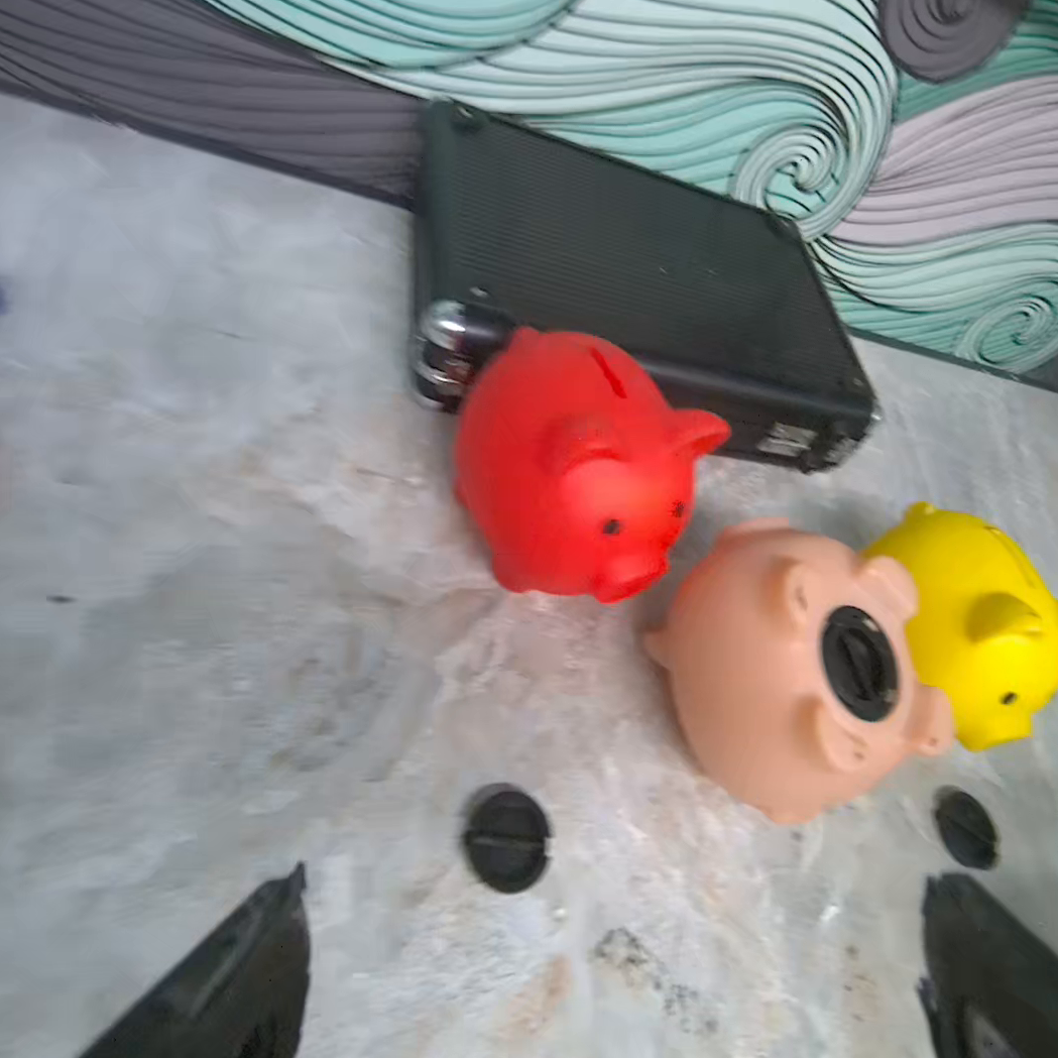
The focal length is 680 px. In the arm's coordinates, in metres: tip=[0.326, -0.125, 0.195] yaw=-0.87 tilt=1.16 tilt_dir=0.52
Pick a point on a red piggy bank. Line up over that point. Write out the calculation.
Red piggy bank: at (577, 453)
Spot straight below the gripper: (401, 1004)
Offset right in the image ~ 0.024 m
Offset up in the image ~ 0.166 m
Image right, in the arm's axes = (cos(yaw), sin(yaw)) = (cos(-0.87), sin(-0.87)) = (0.645, -0.764)
Image up, in the arm's axes = (-sin(yaw), cos(yaw)) = (0.764, 0.645)
Move = offset right * image right + offset up * image up = 0.024 * (0.645, -0.764) + 0.166 * (0.764, 0.645) = (0.142, 0.089) m
New position = tip + move = (0.326, -0.125) + (0.142, 0.089) = (0.468, -0.036) m
Length of the move = sqrt(0.142**2 + 0.089**2) = 0.168 m
Already lined up (within 0.02 m)? 0.168 >= 0.02, so no
